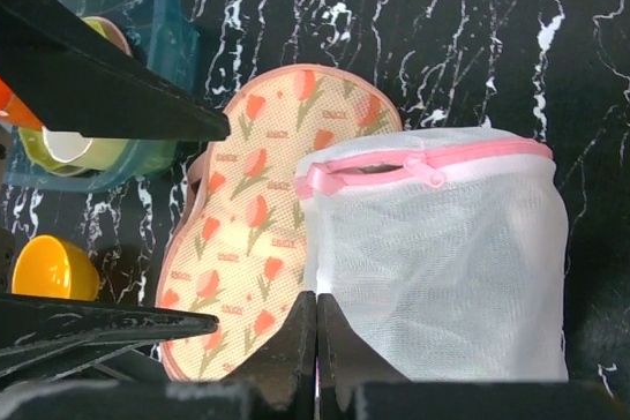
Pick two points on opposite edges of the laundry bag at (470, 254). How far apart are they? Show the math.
True span ~ 14.0 cm
Edge pixels: (308, 254), (563, 254)
Span in pixels = 563 - 308 = 255 px
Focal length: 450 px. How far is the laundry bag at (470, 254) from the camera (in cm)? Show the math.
Depth = focal length * true span / span in pixels = 450 * 14.0 / 255 = 24.7 cm
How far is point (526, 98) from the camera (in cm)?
34.4
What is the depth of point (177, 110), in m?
0.171
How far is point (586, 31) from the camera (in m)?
0.329
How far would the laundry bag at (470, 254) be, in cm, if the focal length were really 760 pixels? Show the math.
Depth = focal length * true span / span in pixels = 760 * 14.0 / 255 = 41.7 cm
